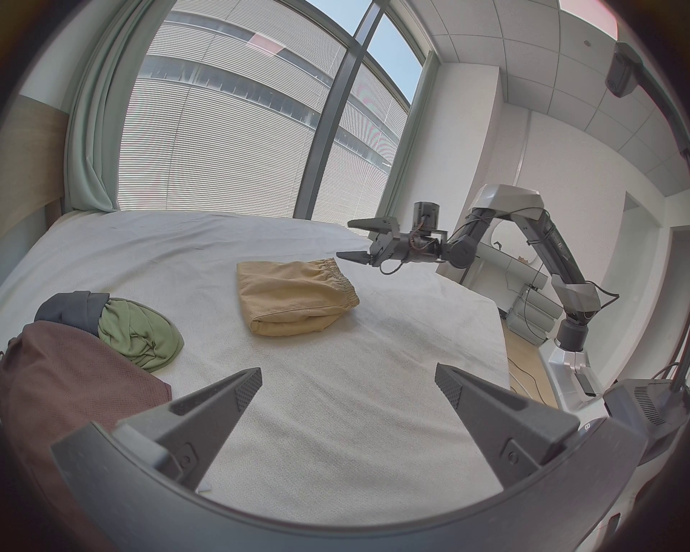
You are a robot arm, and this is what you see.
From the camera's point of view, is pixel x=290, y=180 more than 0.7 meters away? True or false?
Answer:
True
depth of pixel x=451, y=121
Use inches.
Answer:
60 inches
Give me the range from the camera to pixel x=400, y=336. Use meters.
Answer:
0.41 meters
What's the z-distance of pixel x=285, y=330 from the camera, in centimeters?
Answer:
29 centimeters
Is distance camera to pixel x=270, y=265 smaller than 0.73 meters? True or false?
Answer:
True
